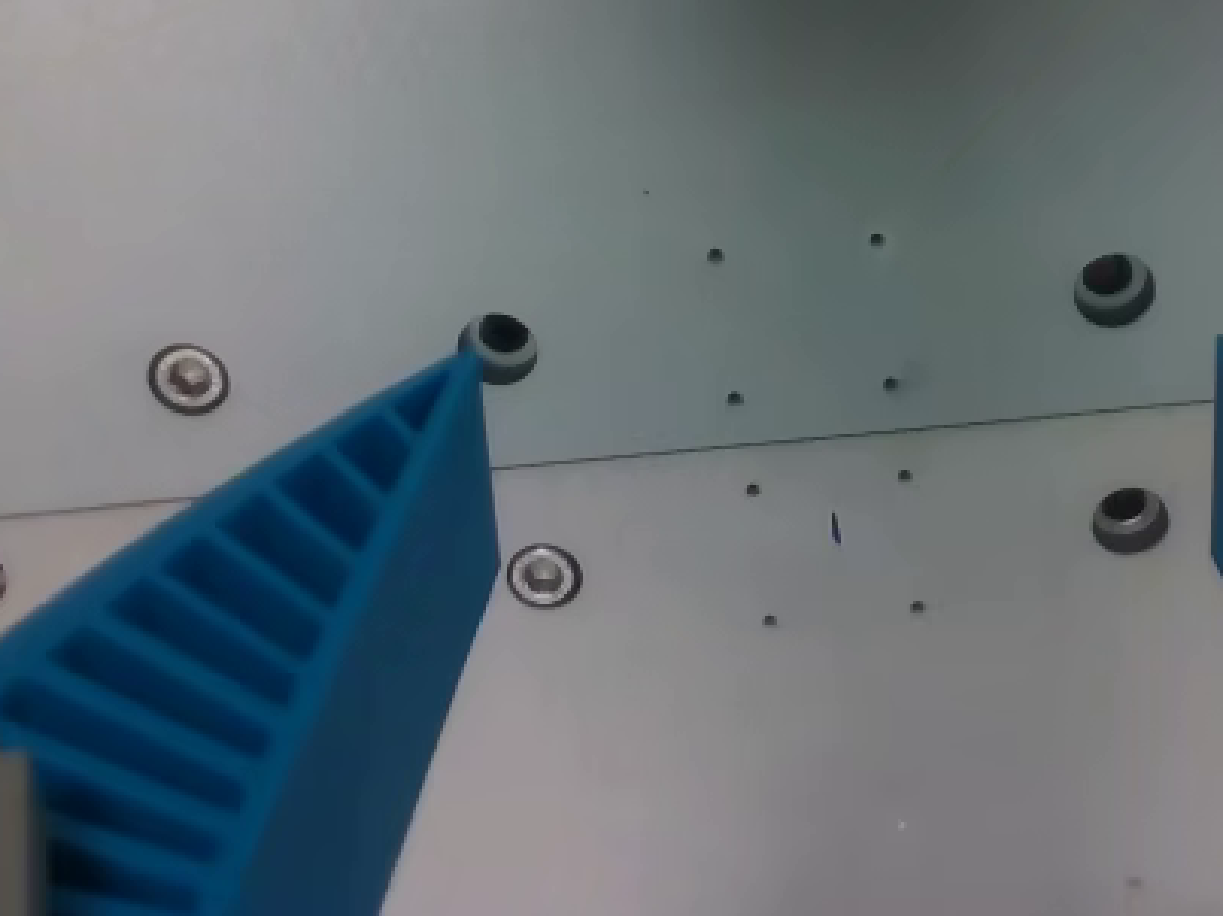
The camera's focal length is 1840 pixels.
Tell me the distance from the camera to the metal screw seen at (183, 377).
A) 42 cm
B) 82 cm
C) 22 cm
A)

